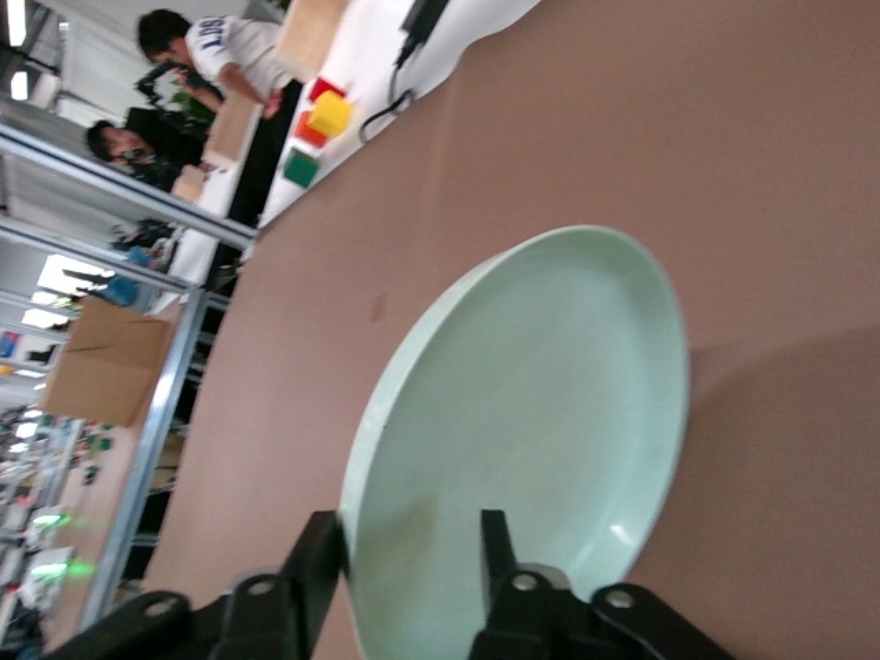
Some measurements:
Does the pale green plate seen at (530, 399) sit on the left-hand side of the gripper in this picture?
No.
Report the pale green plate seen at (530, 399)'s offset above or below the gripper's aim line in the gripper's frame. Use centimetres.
3.4 centimetres up.
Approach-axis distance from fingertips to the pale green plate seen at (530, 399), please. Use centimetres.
4.4 centimetres.
